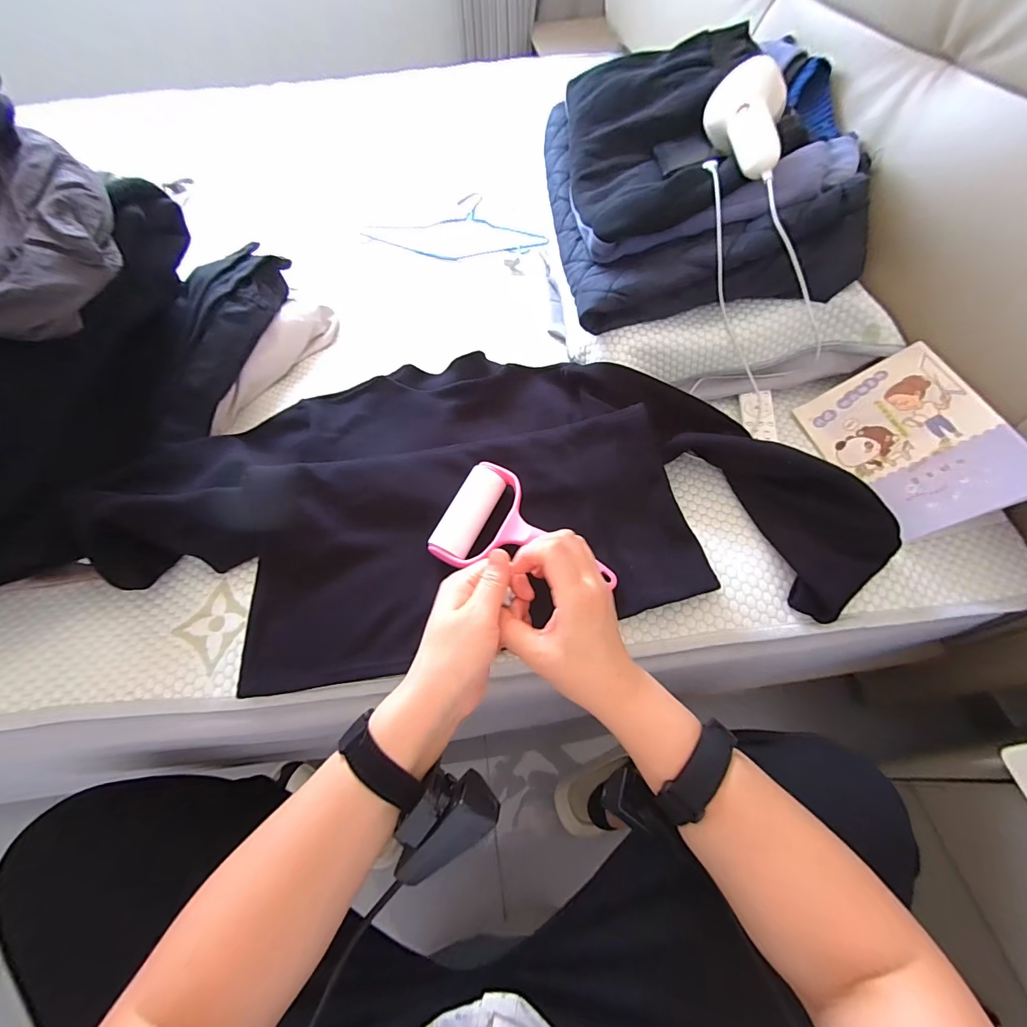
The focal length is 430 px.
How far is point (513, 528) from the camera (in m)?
0.43
